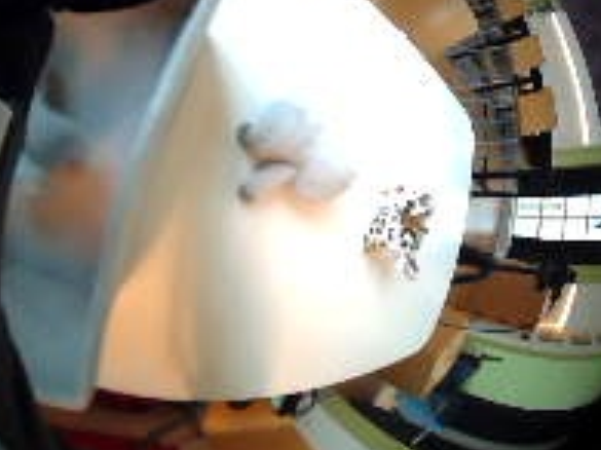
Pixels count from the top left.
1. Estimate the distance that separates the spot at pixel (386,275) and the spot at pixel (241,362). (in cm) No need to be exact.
31 centimetres
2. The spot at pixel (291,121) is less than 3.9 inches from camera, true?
nope
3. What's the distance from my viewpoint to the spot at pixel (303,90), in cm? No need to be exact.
30 centimetres
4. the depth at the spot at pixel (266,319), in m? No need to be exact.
0.33 metres
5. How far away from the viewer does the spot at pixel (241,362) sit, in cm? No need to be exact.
32 centimetres
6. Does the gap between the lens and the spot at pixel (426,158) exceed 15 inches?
yep
